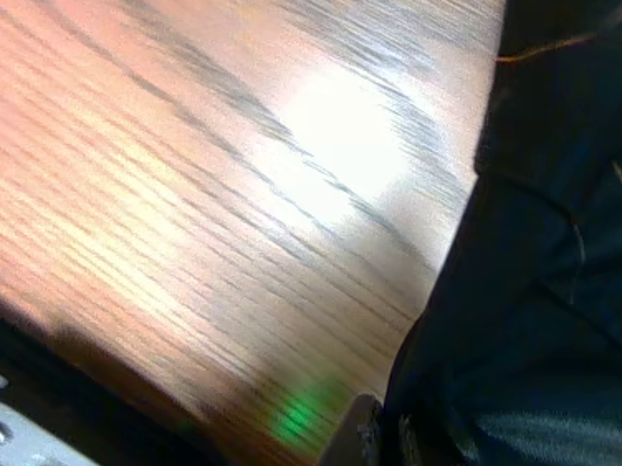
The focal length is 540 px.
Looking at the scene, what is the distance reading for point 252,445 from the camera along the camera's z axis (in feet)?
0.70

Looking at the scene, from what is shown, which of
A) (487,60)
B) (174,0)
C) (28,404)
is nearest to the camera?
(487,60)

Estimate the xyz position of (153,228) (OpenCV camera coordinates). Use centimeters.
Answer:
(-5.1, -0.1, 18.6)

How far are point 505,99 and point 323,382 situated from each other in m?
0.11

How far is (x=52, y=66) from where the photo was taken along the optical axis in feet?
0.57

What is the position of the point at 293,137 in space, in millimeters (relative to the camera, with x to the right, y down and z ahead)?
(-4, -27, 156)

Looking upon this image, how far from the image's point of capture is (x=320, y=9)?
139 millimetres

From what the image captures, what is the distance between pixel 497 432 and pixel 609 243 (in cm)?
7.1

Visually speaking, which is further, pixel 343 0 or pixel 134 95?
pixel 134 95

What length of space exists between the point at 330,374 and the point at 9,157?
130 millimetres

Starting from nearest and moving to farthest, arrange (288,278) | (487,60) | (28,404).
1. (487,60)
2. (288,278)
3. (28,404)

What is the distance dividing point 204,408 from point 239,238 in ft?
0.26

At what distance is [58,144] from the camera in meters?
0.18

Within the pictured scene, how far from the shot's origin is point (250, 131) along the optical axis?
160 mm

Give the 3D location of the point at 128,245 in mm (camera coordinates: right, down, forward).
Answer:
(-61, 4, 193)

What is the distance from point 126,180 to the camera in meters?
0.18

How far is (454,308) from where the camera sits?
15.3 cm

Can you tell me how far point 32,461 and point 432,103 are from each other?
19.0 centimetres

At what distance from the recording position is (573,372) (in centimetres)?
14.9

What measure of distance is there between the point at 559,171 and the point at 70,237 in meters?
0.16

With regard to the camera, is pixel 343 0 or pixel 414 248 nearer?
pixel 343 0

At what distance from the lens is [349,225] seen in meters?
0.16

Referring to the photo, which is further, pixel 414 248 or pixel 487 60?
pixel 414 248
